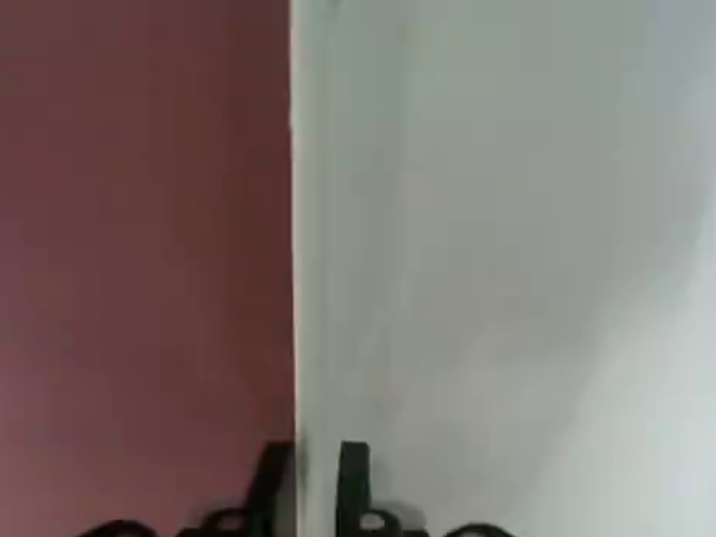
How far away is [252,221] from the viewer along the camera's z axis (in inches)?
6.00

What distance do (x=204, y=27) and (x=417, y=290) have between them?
82 millimetres

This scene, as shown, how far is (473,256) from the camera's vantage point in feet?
0.523

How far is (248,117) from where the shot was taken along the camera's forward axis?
14.4 centimetres

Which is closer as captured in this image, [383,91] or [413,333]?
[383,91]

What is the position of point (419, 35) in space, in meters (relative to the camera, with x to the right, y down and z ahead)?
(0.014, -0.053, 0.139)

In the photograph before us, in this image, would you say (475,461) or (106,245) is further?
(475,461)

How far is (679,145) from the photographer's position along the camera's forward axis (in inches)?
6.14

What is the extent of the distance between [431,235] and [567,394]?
66mm

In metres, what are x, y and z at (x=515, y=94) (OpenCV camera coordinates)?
(0.038, -0.042, 0.147)

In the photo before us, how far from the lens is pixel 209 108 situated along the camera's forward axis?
0.142 m

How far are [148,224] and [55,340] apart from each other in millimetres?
41

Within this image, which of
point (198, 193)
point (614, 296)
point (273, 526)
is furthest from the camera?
point (614, 296)

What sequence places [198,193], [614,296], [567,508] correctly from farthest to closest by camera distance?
[567,508] → [614,296] → [198,193]

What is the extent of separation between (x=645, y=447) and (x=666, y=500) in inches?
0.89

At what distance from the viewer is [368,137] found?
14.6 centimetres

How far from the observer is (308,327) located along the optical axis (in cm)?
15.9

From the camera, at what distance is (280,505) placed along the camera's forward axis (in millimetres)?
140

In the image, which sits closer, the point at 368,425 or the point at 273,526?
the point at 273,526

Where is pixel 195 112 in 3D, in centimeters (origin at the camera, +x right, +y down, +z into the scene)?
(-3.8, -3.7, 14.2)

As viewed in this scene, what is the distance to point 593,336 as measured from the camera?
17.3 centimetres

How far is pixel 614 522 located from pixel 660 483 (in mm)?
20

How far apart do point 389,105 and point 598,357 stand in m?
0.095
